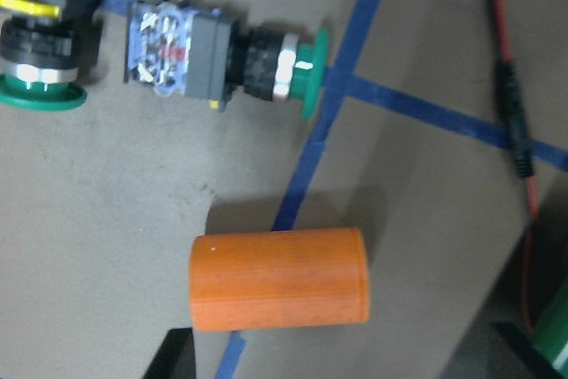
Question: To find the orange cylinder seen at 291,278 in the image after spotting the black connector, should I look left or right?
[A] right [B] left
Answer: [B]

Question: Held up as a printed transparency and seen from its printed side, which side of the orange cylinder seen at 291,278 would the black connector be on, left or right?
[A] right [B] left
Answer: [A]

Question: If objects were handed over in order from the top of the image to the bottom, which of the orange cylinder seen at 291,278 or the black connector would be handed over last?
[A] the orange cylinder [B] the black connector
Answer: [A]

